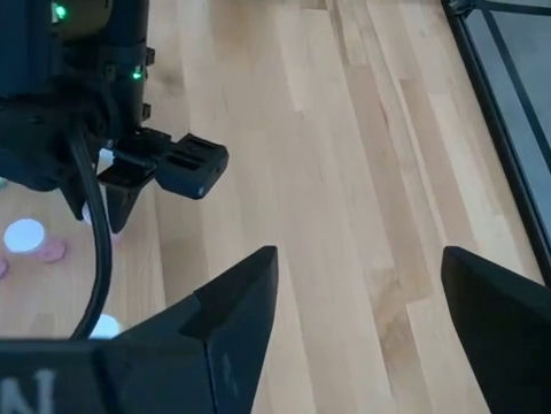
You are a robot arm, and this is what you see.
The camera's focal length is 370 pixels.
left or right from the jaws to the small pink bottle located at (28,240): left
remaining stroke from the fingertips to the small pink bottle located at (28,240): 0.16 m
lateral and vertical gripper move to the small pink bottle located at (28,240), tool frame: left 0.24 m, down 0.07 m
